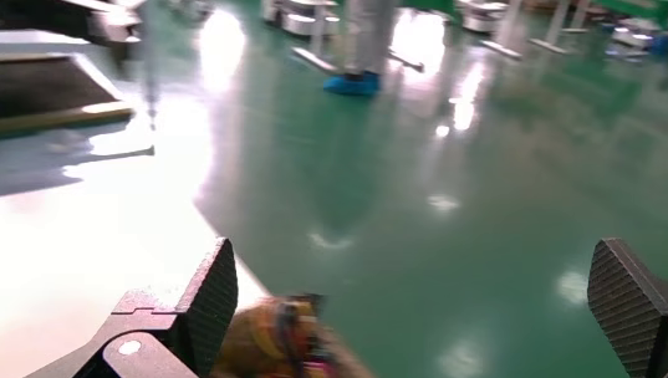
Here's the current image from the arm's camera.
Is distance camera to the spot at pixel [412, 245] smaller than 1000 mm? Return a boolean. False
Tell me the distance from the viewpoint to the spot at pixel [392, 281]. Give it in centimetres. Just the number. 192.2
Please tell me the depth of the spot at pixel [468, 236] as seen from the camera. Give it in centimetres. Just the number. 220.5
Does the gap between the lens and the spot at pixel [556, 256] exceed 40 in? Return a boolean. True
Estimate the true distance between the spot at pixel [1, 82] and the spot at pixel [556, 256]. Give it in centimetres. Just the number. 205.4
